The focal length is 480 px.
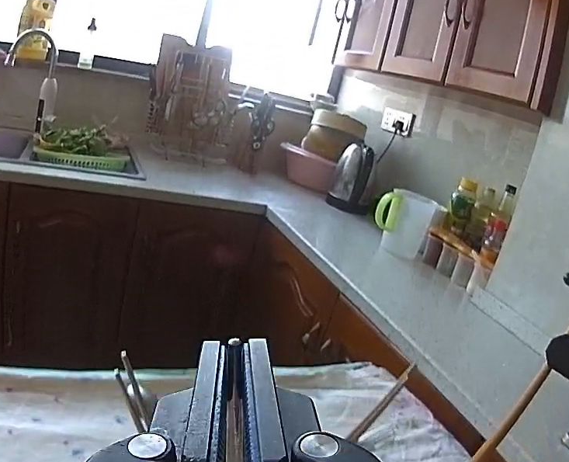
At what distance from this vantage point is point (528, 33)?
2.967 ft

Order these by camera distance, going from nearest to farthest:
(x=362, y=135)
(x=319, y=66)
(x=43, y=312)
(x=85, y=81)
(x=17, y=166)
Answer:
(x=17, y=166)
(x=43, y=312)
(x=85, y=81)
(x=362, y=135)
(x=319, y=66)

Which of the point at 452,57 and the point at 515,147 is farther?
the point at 515,147

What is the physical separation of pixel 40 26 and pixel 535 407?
1.793 meters

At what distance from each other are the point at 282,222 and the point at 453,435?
0.752 metres

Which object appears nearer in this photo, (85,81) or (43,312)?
(43,312)

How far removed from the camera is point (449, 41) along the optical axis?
113.2cm

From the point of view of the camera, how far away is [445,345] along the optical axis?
2.647 ft

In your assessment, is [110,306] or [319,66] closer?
[110,306]

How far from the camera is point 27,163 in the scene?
3.755 ft

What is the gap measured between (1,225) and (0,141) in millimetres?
424

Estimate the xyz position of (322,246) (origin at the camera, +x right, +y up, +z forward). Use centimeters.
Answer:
(9.1, -3.7, 115.1)

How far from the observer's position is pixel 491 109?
134.6 cm

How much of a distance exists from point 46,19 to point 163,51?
1.514 ft

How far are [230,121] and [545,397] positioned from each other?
4.329 ft

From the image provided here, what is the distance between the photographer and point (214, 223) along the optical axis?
1.340m

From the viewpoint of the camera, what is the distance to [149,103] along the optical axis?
5.101 feet

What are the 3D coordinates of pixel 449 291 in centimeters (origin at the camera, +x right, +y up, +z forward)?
(39.7, -14.3, 109.4)

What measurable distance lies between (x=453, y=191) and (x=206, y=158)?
0.860m

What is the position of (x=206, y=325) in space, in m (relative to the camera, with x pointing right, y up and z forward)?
(-0.241, -0.295, 1.458)

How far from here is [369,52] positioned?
1465 millimetres

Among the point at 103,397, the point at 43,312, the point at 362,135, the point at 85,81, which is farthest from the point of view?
the point at 362,135

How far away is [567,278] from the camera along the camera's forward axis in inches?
27.23
